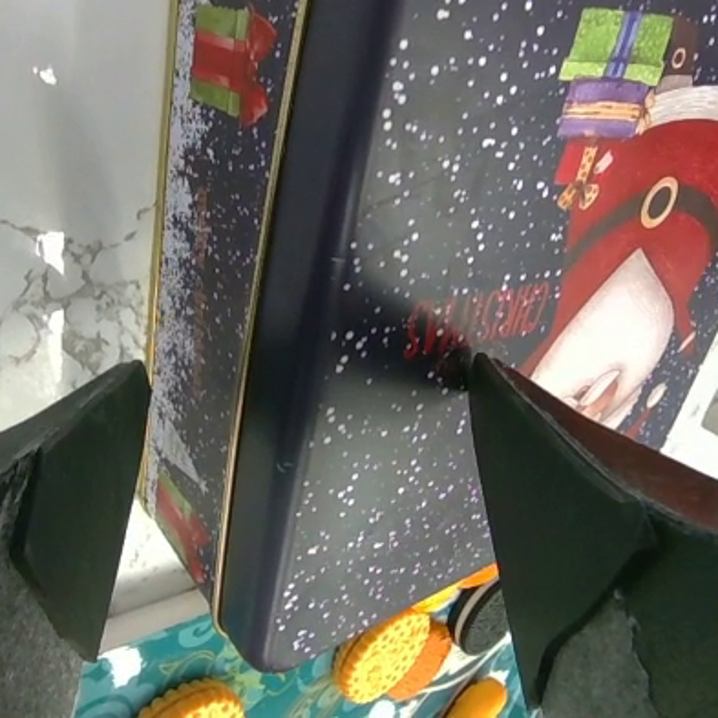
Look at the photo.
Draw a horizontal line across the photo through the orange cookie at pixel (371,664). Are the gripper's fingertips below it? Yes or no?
No
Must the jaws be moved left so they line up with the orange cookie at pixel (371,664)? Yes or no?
No
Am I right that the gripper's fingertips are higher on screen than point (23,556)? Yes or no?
Yes
